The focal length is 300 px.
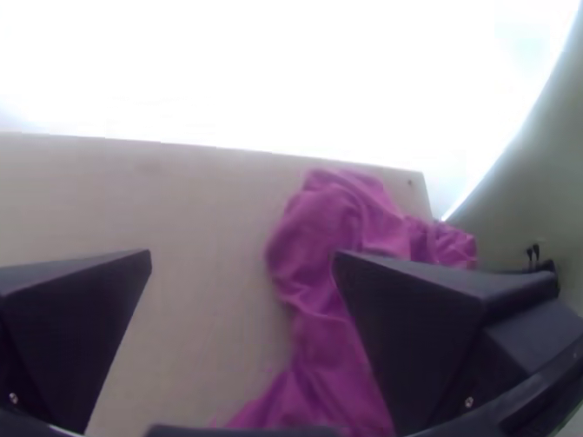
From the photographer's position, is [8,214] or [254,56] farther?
[254,56]

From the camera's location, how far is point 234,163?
1.009 ft

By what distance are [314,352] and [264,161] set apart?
0.197 metres

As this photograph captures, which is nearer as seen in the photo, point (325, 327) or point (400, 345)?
point (400, 345)

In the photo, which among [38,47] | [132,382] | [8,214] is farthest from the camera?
[38,47]

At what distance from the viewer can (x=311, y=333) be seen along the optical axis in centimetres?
21.9

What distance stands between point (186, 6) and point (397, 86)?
0.367 m

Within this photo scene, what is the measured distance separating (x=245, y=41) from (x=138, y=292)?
0.436 meters

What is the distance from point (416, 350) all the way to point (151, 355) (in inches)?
8.33

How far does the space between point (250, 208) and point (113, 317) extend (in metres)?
0.213

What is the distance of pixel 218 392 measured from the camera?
19.7cm

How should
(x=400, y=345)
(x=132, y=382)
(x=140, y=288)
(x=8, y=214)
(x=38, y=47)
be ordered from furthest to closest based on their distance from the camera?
(x=38, y=47) → (x=8, y=214) → (x=132, y=382) → (x=140, y=288) → (x=400, y=345)

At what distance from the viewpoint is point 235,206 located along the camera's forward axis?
0.922 feet

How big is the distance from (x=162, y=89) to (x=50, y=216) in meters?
0.345

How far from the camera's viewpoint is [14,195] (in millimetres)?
252

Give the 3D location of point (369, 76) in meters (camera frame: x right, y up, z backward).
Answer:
(0.135, 0.225, -0.436)

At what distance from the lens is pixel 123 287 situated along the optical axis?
7.9cm

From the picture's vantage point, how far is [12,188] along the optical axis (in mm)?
257

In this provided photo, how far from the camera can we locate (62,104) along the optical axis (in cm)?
51.5

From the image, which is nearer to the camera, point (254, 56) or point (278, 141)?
point (254, 56)

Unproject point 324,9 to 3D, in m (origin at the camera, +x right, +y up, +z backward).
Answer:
(0.059, 0.293, -0.350)

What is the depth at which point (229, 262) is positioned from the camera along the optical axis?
252 millimetres

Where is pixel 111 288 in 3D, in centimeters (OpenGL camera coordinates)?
(-5.0, -2.2, -7.2)
